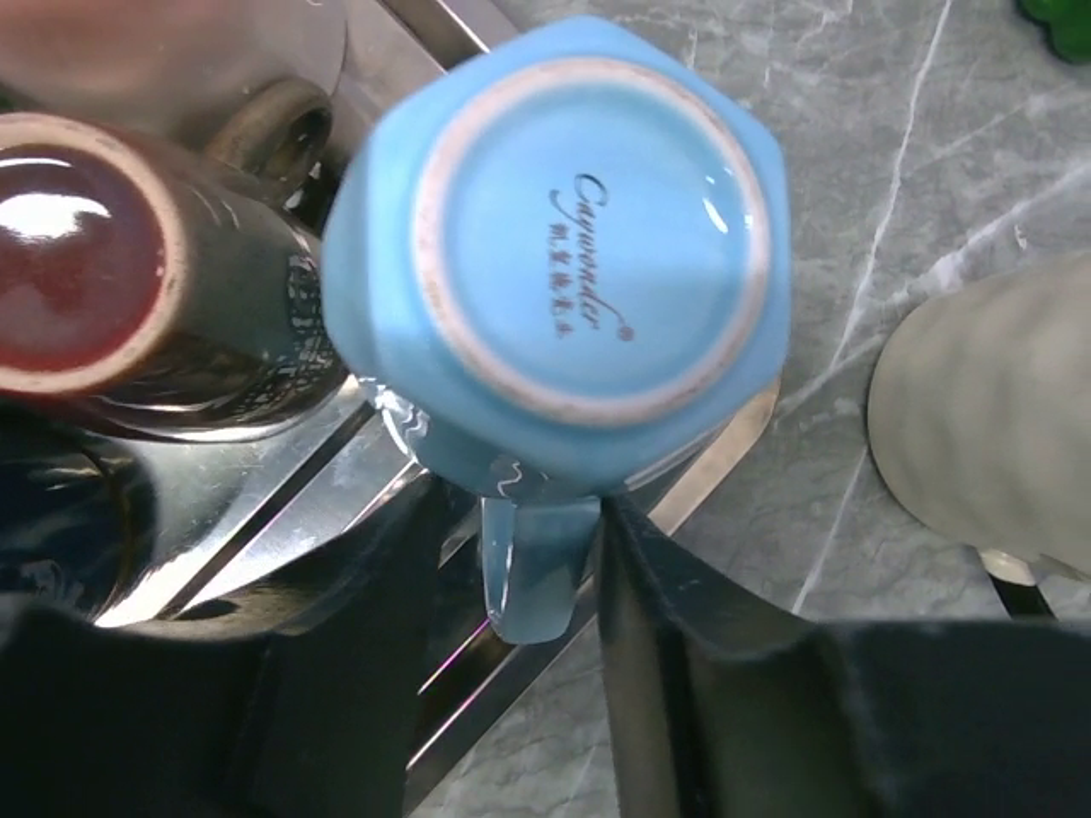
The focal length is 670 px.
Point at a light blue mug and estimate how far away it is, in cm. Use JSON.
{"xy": [558, 259], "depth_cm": 8.6}
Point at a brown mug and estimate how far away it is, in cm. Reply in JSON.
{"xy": [161, 305], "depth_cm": 10.0}
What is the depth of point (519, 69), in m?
0.08
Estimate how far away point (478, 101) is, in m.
0.08
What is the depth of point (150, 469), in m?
0.18
